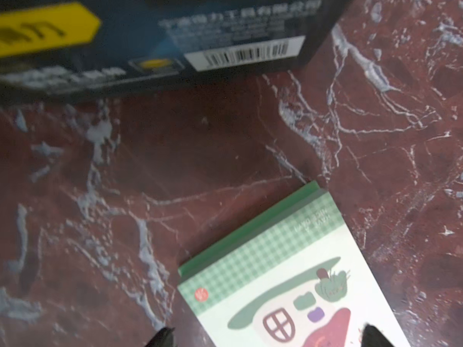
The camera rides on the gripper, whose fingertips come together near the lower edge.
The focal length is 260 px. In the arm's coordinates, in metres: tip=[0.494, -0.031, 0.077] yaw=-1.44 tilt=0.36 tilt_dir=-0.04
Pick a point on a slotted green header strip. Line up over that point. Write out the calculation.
Slotted green header strip: at (315, 219)
Spot straight below the gripper: (261, 285)
Gap right in the picture ≈ 0.027 m
Gap up in the picture ≈ 0.033 m
Picture right, in the arm's axes = (cos(yaw), sin(yaw)) = (cos(-1.44), sin(-1.44)) = (0.130, -0.991)
Picture up, in the arm's axes = (-sin(yaw), cos(yaw)) = (0.991, 0.130)
Move = gap right × picture right + gap up × picture up = 0.027 × (0.130, -0.991) + 0.033 × (0.991, 0.130) = (0.036, -0.022) m
Target = tip + move = (0.494, -0.031) + (0.036, -0.022) = (0.530, -0.053) m
Distance to move = √(0.036² + (-0.022)²) = 0.042 m
Already lined up (within 0.02 m)? 0.042 ≥ 0.02, so no
